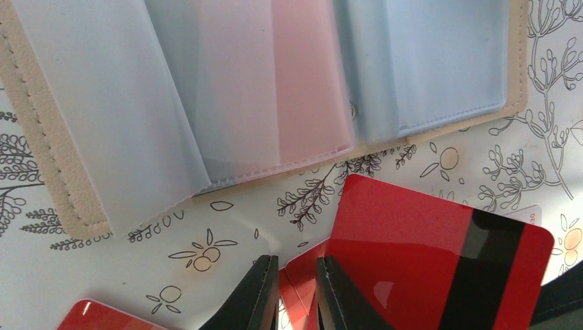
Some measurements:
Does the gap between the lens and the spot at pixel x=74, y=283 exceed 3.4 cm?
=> Yes.
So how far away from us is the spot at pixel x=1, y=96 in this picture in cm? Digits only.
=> 7
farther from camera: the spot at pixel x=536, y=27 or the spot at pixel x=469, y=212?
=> spot at pixel x=536, y=27
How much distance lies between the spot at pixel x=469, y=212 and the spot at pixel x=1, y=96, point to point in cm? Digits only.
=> 12
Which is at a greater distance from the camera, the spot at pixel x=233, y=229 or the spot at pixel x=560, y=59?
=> spot at pixel x=560, y=59
